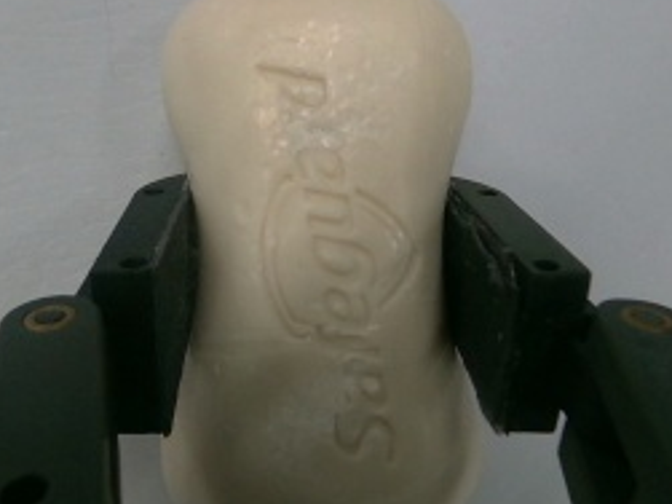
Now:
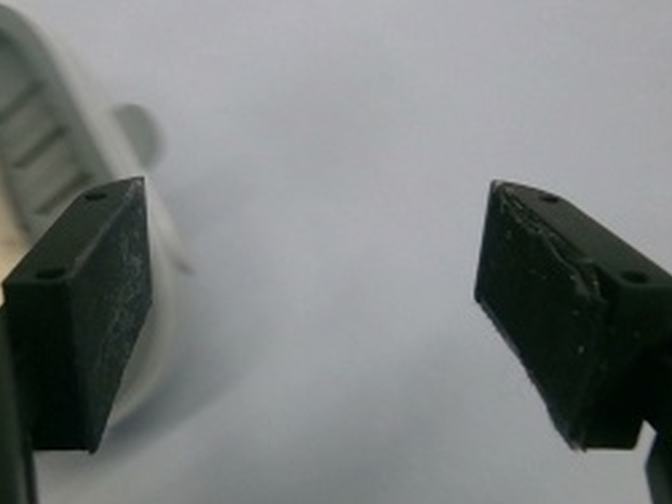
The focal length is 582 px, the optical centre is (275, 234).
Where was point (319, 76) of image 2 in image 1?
out of view
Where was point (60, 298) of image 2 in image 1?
on the gripper
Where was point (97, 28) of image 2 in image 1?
out of view
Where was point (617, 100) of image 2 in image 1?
out of view
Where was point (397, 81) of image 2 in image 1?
out of view
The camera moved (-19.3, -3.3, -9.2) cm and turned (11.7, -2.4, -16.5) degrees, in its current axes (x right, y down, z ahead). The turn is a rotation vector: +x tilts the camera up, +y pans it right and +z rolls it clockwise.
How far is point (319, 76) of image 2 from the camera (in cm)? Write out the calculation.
Same point in image 1: out of view, so can't triangulate
Depth by eye ≈ 22.8 cm
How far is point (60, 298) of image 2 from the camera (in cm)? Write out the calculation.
Same point in image 1: it moves with the camera, so can't triangulate
Depth by eye ≈ 7.3 cm
